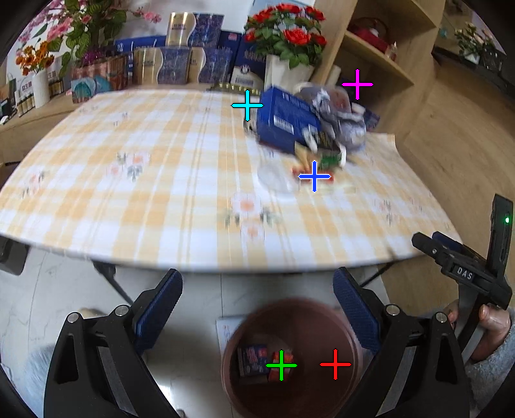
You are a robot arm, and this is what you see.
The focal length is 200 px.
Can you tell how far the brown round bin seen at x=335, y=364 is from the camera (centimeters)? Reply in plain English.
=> 30.5 cm, roughly.
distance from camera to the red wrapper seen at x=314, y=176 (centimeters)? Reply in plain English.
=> It's about 29.7 cm away.
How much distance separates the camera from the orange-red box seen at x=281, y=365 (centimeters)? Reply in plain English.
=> About 41.7 cm.
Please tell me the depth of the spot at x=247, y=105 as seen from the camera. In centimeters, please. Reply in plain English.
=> The spot at x=247, y=105 sits about 48.7 cm away.
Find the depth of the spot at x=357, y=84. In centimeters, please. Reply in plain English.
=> 80.5 cm or so.
